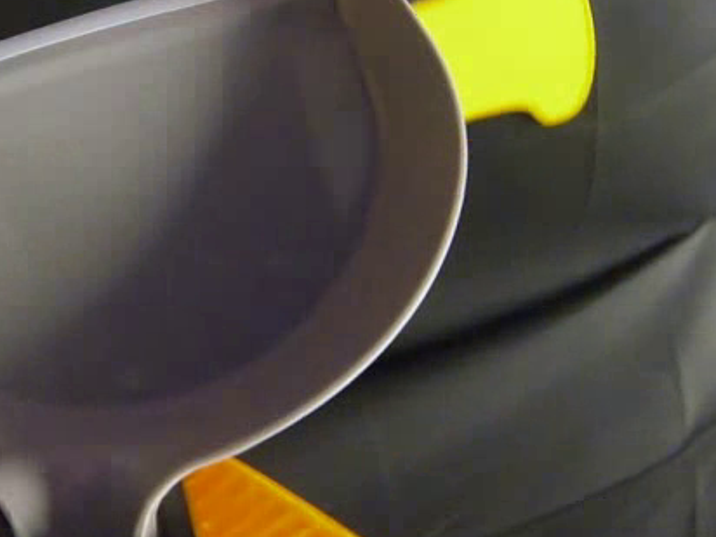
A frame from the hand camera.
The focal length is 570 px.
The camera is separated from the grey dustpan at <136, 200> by 0.171 m.
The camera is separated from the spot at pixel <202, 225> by 0.176 m.
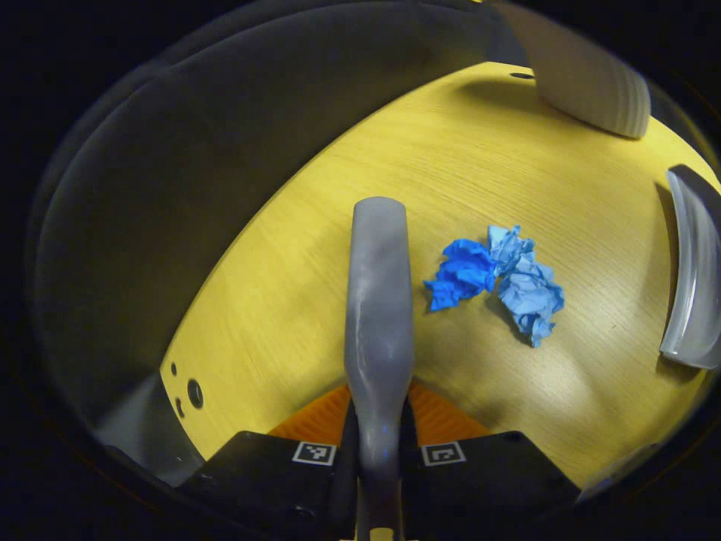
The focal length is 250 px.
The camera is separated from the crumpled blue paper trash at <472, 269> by 0.124 m.
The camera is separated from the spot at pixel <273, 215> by 0.274 m.
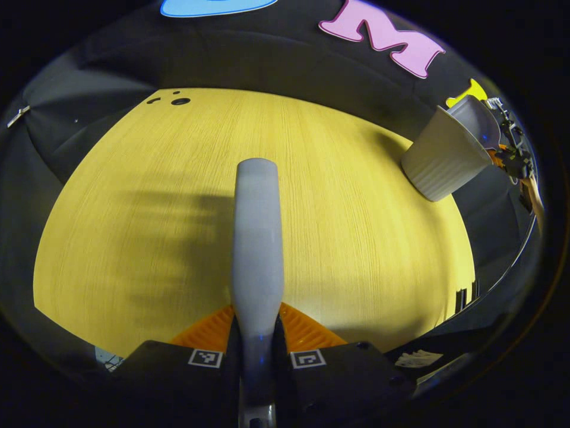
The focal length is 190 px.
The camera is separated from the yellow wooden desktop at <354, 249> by 0.282 m.
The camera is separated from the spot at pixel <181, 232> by 0.222 m.
